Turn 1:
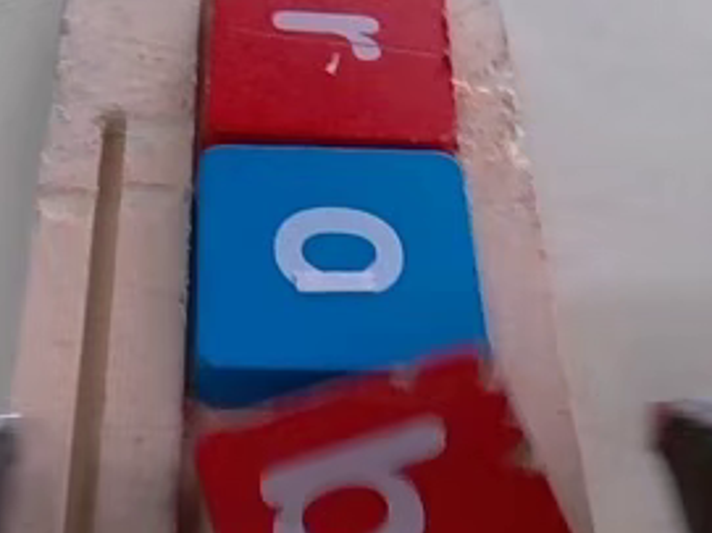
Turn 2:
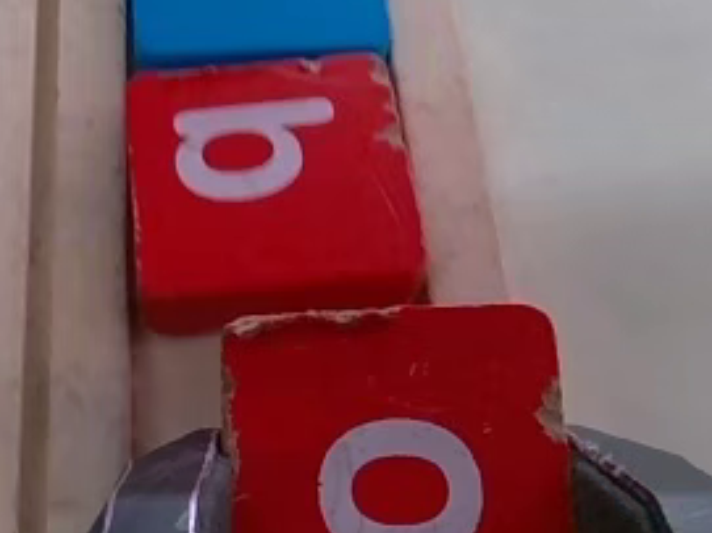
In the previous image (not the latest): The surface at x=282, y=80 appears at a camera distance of 13.6 cm.
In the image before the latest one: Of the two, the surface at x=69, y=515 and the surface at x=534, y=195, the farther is the surface at x=534, y=195.
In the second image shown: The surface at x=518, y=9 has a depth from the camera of 15.6 cm.
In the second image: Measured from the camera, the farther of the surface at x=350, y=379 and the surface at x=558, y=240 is the surface at x=558, y=240.
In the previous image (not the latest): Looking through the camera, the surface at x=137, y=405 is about 11.1 cm away.
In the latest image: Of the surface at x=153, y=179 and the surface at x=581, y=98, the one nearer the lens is the surface at x=153, y=179.
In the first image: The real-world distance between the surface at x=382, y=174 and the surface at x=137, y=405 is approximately 4.1 cm.
